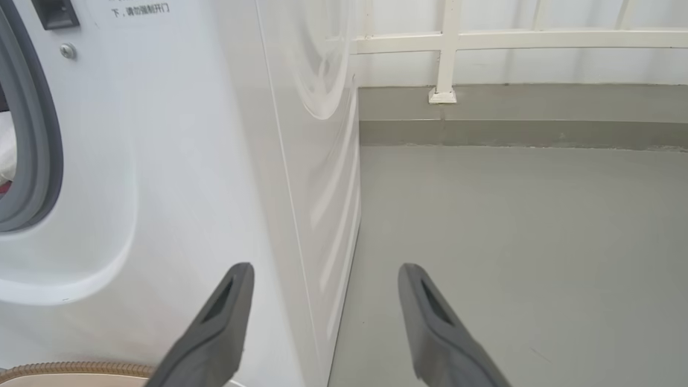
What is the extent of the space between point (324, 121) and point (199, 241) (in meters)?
0.16

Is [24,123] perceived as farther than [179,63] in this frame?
Yes

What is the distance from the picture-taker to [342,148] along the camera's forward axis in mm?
439

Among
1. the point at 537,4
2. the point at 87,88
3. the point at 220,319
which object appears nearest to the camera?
the point at 220,319

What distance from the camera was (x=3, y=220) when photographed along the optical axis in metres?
0.28

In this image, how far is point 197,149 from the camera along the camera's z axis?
181 mm

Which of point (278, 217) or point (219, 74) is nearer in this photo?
point (219, 74)

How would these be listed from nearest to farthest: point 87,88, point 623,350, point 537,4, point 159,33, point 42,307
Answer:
1. point 159,33
2. point 87,88
3. point 42,307
4. point 623,350
5. point 537,4

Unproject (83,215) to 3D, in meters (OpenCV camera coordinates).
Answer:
(-0.198, 0.016, 0.255)

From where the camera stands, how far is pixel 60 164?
9.11 inches

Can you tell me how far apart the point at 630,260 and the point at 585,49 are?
58.0 centimetres

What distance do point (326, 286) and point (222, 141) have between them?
25.0 centimetres

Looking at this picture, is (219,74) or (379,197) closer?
(219,74)

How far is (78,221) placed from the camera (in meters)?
0.26

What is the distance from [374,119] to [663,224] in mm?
593

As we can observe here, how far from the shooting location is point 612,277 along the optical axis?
1.857 ft

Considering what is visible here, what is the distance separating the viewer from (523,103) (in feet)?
3.05

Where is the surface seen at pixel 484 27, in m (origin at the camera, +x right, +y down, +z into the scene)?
(0.329, -0.392, 0.901)

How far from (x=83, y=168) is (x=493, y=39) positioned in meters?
0.89

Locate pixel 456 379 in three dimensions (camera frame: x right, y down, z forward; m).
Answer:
(0.021, 0.034, 0.066)

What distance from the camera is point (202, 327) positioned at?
7.4 centimetres

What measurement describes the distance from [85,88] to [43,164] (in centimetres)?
8.1

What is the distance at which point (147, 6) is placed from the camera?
0.14 m
